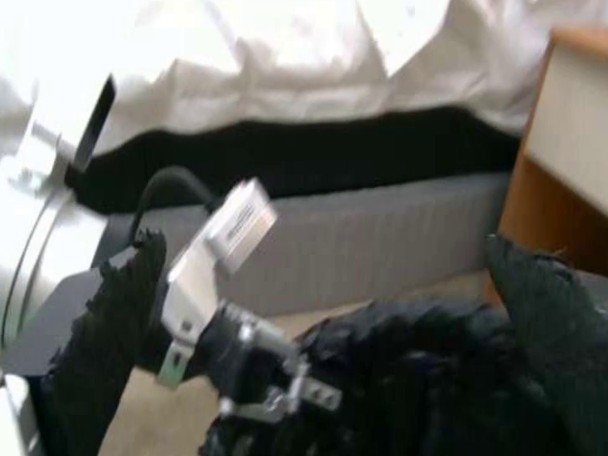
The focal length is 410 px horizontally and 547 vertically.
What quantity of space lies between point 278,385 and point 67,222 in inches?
5.68

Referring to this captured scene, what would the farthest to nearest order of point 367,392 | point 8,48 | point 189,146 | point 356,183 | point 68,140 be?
point 356,183 → point 189,146 → point 8,48 → point 367,392 → point 68,140

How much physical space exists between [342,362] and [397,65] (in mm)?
418

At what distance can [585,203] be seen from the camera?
85.2cm

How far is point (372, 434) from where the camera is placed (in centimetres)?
30.5

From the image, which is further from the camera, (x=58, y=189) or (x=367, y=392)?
(x=367, y=392)

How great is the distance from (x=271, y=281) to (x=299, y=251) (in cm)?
7.4

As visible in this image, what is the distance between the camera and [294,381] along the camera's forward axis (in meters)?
0.259

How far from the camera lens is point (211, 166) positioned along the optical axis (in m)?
0.711

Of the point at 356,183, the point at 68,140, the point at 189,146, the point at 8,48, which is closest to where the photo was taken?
the point at 68,140

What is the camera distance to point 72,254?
218 mm

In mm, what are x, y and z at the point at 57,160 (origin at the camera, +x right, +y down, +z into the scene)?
(-139, -28, 225)

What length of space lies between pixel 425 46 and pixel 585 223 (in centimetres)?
53.9

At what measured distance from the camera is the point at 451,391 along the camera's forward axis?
0.294 m

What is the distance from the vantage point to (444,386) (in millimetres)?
294

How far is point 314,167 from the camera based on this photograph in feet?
2.523

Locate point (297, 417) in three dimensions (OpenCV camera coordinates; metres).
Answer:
(-0.004, 0.097, 0.272)

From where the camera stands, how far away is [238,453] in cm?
25.1

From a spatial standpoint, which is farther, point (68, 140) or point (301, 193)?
point (301, 193)

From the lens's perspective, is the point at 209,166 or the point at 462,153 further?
the point at 462,153

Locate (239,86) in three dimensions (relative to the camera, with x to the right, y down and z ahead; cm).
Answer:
(-9.8, -16.1, 62.0)

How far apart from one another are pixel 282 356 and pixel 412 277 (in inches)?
27.99

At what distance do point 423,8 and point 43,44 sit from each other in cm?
50.6
